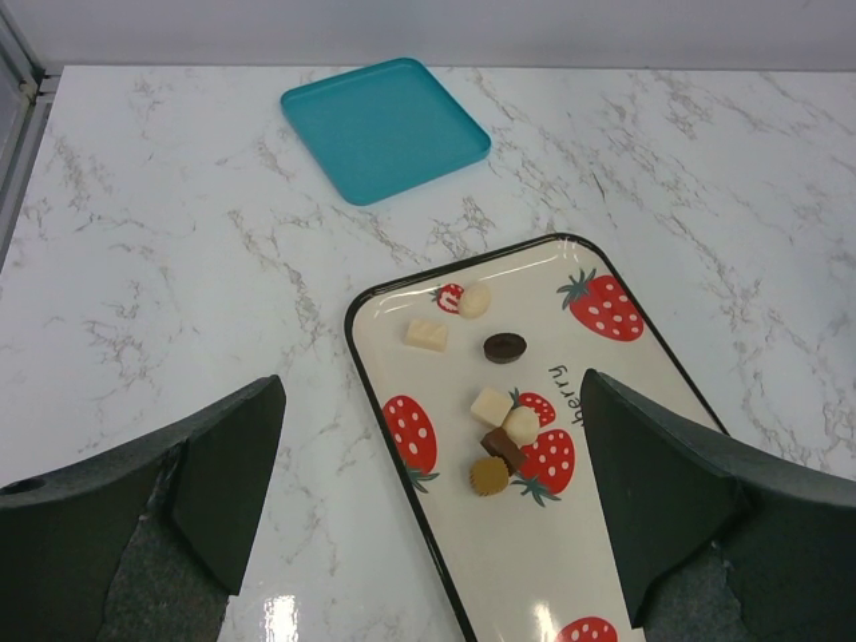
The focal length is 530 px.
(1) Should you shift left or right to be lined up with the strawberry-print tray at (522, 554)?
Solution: Should be right.
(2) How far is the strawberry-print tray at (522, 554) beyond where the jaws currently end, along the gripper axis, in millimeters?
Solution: Approx. 32 mm.
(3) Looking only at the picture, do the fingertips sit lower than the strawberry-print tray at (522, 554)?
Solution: No.
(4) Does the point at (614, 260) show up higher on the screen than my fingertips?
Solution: Yes.
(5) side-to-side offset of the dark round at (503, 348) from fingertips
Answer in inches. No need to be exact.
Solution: Approximately 2 in to the right.
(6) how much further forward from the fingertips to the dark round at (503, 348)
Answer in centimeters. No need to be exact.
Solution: Looks like 19 cm.
